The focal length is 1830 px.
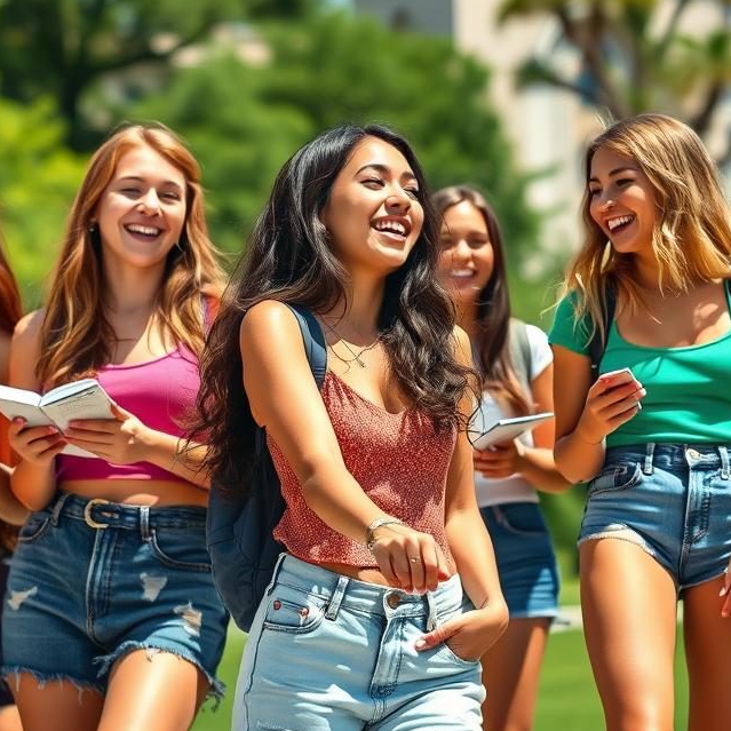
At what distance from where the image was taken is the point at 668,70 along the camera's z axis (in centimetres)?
4109

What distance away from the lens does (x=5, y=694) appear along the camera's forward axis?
551 centimetres

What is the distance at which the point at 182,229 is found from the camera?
5.08 m

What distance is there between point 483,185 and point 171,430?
43993mm

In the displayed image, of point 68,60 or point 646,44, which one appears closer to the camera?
point 646,44

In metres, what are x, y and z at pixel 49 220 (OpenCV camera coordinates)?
(-5.05, -2.32, 29.28)

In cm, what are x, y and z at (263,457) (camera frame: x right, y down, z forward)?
(-23, 21, 419)

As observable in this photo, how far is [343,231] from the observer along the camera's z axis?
13.6 ft

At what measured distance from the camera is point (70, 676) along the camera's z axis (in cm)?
458

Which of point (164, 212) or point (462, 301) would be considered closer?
point (164, 212)

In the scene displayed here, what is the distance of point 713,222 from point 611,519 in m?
0.84

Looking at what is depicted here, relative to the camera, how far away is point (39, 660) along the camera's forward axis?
459cm

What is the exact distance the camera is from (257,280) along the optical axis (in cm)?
417

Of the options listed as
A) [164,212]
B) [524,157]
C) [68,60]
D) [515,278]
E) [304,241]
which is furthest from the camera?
[524,157]

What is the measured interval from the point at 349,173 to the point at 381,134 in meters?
0.15

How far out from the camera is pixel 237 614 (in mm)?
4190

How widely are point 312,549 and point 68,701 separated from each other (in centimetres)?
102

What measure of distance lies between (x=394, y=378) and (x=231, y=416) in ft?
1.30

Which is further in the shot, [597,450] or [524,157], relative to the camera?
[524,157]

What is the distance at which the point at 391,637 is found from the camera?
12.6 feet

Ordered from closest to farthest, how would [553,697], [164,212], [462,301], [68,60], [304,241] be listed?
1. [304,241]
2. [164,212]
3. [462,301]
4. [553,697]
5. [68,60]

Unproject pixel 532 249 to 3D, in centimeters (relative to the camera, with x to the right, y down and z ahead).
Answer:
(401, -277, 4398)

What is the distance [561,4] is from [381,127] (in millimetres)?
36389
